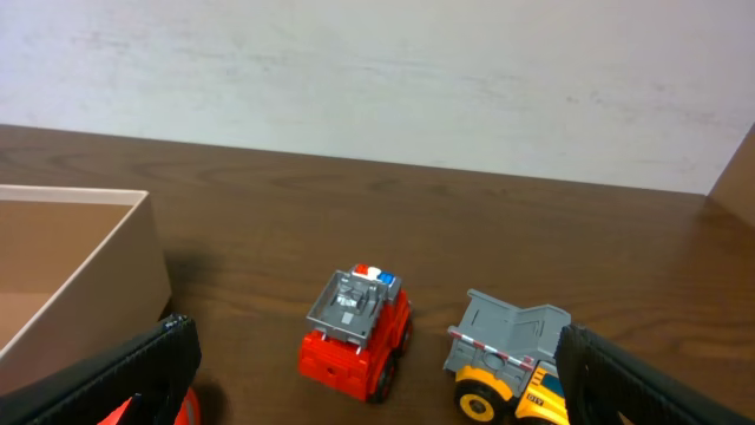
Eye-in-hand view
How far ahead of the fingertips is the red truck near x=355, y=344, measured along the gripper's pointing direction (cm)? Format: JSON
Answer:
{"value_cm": 10.2}
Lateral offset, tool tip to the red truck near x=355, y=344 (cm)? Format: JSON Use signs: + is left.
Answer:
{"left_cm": 1.1}
